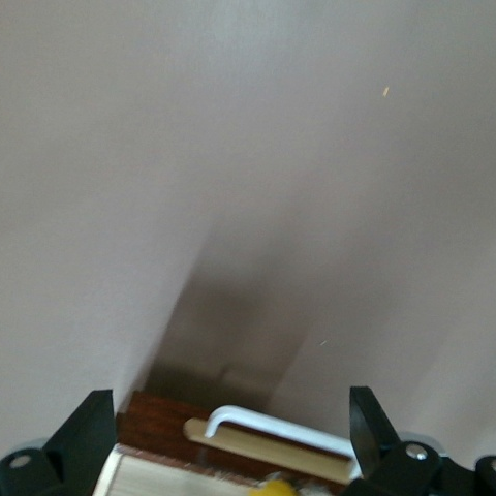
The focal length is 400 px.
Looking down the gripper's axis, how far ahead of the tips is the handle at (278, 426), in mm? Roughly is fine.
211 millimeters
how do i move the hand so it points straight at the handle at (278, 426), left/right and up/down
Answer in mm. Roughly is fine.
31 millimeters right / 138 millimeters down
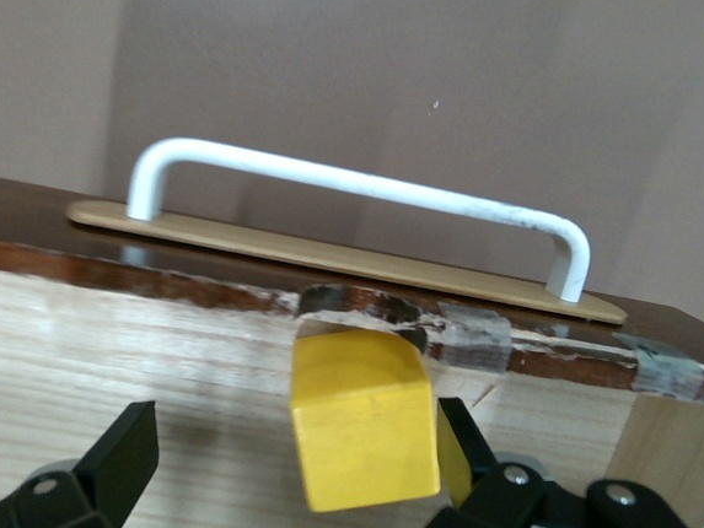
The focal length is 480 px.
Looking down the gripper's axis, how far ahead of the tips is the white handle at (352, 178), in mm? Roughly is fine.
5 millimeters
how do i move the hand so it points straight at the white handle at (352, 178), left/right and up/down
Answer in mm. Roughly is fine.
18 millimeters right / 79 millimeters up
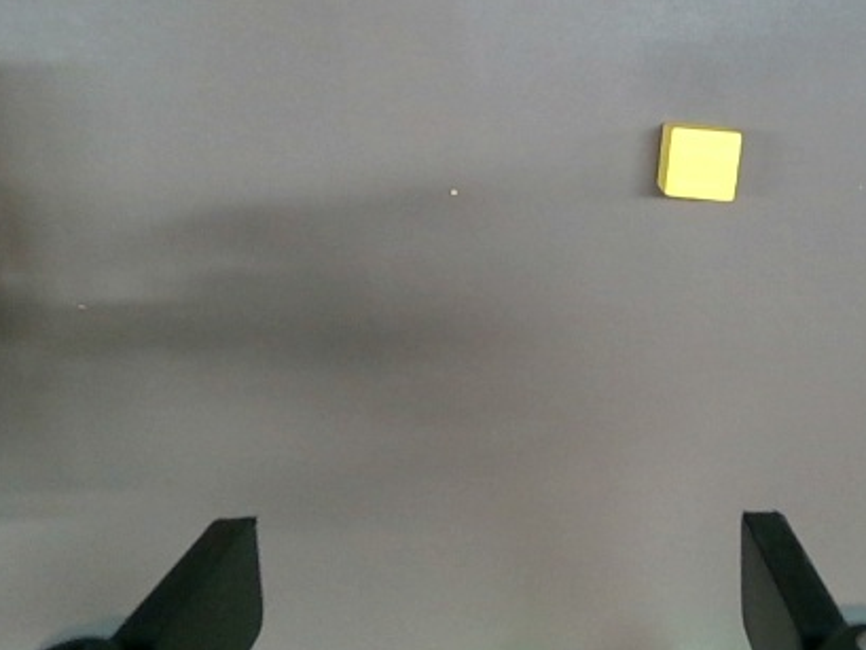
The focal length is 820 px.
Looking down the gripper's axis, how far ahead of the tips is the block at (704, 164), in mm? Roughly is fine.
424 millimeters
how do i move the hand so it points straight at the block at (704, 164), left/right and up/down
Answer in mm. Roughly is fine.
119 millimeters right / 59 millimeters up
